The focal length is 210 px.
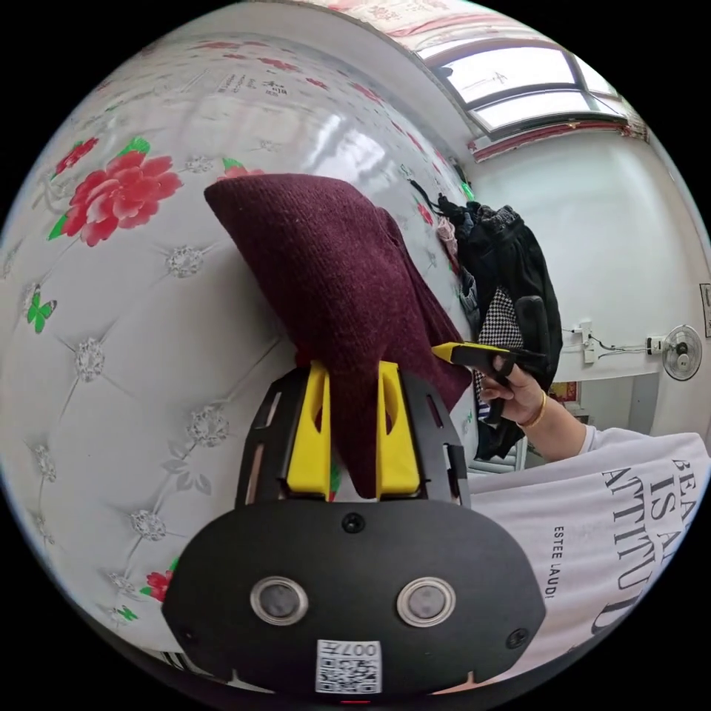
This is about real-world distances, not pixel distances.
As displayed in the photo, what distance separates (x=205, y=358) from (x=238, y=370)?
2.7cm

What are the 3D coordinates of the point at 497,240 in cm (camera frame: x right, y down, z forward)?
(34.9, -30.5, 40.0)

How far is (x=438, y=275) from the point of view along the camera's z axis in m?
0.40

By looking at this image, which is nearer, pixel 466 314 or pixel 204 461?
pixel 204 461

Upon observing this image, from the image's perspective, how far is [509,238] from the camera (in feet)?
1.28

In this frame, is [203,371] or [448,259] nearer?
[203,371]

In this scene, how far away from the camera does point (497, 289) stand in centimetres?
44.3

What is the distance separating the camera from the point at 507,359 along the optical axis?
208mm

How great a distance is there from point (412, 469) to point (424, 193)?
0.65 m

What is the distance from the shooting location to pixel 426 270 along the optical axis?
1.210 feet

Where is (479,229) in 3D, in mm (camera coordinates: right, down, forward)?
(320, -347, 428)

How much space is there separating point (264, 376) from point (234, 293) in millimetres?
72

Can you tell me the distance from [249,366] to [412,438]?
0.13 metres

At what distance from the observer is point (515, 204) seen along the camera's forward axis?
1.04 m

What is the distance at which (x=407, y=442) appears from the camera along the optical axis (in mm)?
75

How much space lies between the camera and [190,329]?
12.2 cm

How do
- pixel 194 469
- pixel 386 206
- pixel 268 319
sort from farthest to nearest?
pixel 386 206, pixel 268 319, pixel 194 469

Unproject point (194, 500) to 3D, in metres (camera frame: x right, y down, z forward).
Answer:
(-0.122, 0.103, 0.104)

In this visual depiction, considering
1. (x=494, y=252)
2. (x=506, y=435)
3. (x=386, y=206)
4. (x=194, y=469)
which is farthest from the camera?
(x=506, y=435)

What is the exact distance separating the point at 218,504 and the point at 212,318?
144 millimetres

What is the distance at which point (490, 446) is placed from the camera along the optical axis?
1.753 ft

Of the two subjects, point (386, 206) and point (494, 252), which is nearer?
point (386, 206)

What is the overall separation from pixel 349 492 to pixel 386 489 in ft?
0.56
